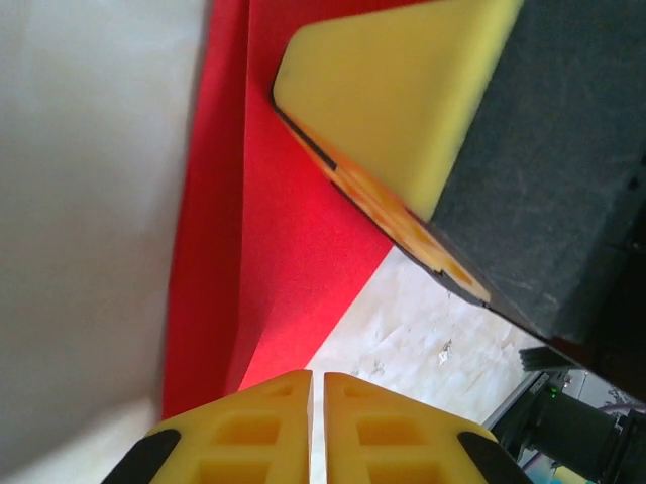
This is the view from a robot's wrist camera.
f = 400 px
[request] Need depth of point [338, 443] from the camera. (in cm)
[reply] 6 centimetres.
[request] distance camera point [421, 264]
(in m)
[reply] 0.12 metres.
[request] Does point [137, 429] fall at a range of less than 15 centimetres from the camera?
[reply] Yep.
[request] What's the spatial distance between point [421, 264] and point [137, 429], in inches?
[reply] 3 inches.
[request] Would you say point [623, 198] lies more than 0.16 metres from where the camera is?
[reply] Nope.
